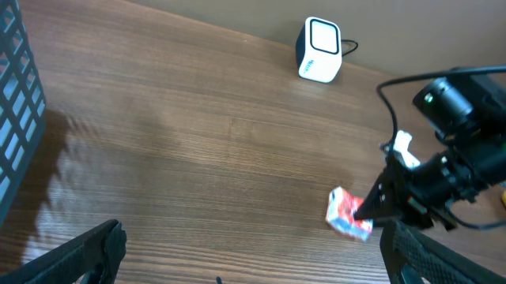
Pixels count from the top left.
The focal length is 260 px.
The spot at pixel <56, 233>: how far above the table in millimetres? approx. 0 mm
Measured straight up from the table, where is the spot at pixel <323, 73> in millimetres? approx. 26 mm
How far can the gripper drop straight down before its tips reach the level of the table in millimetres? approx. 241 mm
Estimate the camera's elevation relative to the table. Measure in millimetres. approx. 334 mm
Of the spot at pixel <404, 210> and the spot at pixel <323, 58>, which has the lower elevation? the spot at pixel <323, 58>
